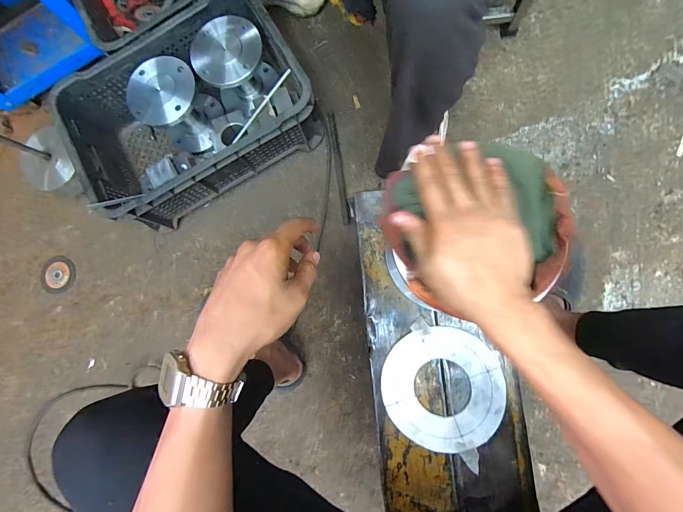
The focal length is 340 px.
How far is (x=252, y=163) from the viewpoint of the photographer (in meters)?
0.800

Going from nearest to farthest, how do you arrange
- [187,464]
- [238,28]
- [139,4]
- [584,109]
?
1. [187,464]
2. [238,28]
3. [584,109]
4. [139,4]

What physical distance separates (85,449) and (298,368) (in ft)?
1.470

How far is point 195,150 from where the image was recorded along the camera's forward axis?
90.7 centimetres

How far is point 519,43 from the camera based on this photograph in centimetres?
82.5

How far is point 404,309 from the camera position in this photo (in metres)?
0.485

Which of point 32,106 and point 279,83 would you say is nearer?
point 279,83

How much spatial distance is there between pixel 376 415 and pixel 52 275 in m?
0.904

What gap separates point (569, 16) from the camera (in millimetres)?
823

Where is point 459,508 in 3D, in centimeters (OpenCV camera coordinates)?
(15.4, 33.0, 44.6)

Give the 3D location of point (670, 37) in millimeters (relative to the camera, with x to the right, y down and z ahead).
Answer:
(767, -510, 784)

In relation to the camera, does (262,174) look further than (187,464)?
Yes

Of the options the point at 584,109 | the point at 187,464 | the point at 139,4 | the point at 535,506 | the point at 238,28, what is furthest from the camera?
the point at 139,4

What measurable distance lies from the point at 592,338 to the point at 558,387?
35.9 cm

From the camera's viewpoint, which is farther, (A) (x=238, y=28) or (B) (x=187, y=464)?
(A) (x=238, y=28)

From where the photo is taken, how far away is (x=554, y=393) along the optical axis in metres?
0.251

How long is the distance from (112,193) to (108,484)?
62.7 centimetres

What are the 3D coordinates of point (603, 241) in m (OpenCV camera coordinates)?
(0.589, -0.033, 0.762)

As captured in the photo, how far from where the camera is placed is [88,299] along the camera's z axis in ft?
2.774

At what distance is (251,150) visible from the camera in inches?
28.36

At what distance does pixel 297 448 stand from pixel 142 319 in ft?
1.642

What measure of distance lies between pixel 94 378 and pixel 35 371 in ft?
0.443

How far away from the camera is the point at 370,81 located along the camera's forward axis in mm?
862
